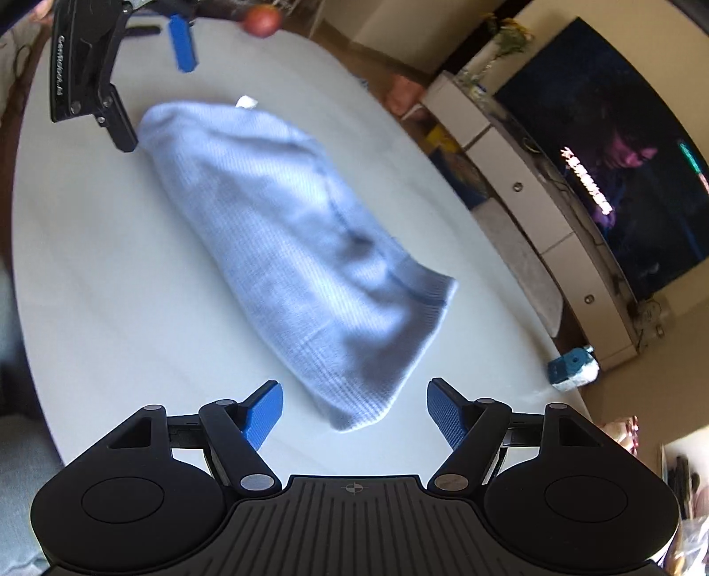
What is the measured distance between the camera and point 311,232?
296mm

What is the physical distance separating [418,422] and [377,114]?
556mm

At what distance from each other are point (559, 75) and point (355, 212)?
1824mm

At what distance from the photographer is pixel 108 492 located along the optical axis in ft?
0.141

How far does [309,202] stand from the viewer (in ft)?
1.012

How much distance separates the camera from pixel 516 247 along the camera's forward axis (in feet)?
3.293

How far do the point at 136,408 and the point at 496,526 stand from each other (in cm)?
20.7

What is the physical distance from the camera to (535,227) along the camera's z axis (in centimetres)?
148.5

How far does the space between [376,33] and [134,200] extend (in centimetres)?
289.9

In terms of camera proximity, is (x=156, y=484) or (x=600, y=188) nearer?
(x=156, y=484)

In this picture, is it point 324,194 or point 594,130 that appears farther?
point 594,130

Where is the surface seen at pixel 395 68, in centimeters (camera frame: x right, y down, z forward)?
(32.2, -210.1, 235.8)

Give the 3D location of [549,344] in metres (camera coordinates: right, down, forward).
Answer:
(0.342, 0.065, 0.522)

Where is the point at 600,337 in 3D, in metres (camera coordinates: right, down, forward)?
(1.246, 0.152, 1.374)

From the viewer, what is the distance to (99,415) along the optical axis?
0.150 m

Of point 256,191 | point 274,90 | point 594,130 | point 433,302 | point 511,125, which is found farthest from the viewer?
point 511,125

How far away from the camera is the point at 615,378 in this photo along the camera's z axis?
126.3cm

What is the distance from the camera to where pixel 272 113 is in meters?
0.392

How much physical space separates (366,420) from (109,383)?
6.96 inches

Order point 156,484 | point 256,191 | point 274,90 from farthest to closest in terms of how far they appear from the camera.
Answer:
point 274,90 → point 256,191 → point 156,484

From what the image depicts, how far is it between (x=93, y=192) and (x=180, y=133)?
93 mm

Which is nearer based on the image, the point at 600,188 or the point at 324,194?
the point at 324,194

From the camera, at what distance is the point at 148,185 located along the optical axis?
0.787 feet
